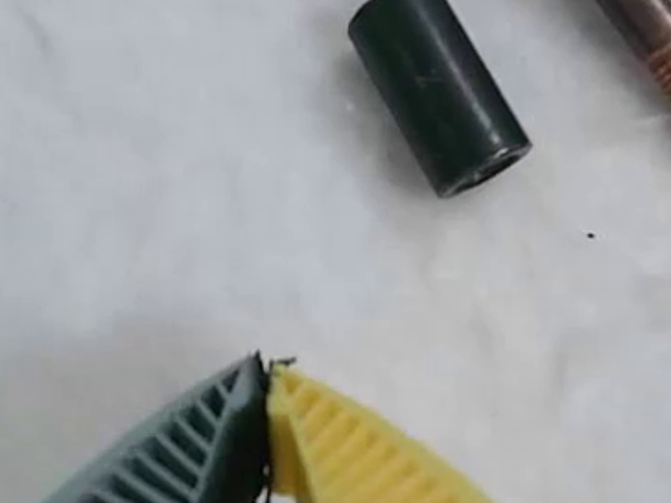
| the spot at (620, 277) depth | 14.1 centimeters |
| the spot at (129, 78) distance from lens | 15.5 centimeters |
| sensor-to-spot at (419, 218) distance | 14.6 centimeters |
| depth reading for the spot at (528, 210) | 14.5 centimeters |
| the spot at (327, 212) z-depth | 14.8 centimeters |
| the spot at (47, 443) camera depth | 14.6 centimeters |
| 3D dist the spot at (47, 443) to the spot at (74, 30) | 7.7 centimeters |
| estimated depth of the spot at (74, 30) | 15.7 centimeters |
